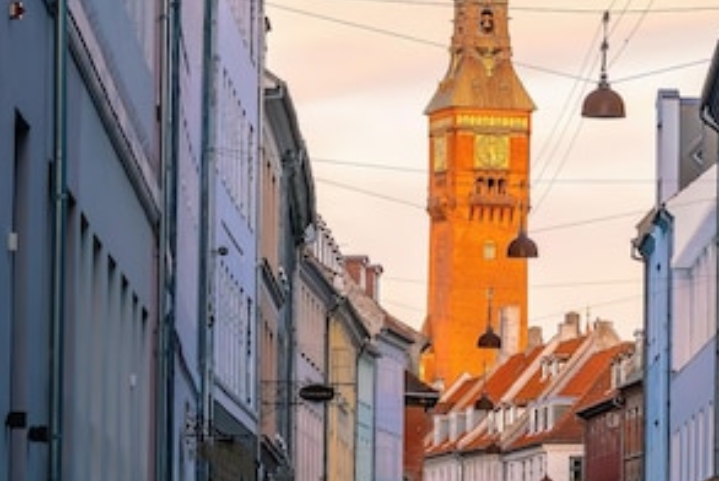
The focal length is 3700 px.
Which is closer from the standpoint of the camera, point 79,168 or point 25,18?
point 25,18

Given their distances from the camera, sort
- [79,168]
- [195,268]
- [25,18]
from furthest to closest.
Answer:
[195,268] > [79,168] > [25,18]

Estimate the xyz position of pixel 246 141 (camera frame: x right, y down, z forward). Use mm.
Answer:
(-2007, -1768, 65970)

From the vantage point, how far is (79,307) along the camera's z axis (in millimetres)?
26991

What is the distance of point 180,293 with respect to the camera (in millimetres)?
45552

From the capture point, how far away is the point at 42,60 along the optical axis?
74.9 feet

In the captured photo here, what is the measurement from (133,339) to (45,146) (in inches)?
440

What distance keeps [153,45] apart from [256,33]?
112 ft

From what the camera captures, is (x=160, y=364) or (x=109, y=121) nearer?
(x=109, y=121)

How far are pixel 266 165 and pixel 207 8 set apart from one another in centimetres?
2409

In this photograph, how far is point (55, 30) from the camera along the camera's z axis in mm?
23027

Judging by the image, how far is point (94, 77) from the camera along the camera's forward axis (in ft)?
87.5

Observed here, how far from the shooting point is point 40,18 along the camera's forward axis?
22.6 m

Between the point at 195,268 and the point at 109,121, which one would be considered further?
the point at 195,268

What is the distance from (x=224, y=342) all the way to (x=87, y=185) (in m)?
33.4

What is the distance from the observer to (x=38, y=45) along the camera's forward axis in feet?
73.7

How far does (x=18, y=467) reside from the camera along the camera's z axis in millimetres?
22087

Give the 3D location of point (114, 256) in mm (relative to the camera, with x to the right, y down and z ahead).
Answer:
(-2015, 130, 30547)

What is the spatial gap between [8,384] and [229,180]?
39.7m

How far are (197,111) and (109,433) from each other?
20.0 metres

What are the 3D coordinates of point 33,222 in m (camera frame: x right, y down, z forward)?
(-1.97, -0.11, 22.45)

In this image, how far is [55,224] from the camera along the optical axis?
76.4 ft

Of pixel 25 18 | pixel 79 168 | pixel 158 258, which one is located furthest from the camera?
pixel 158 258
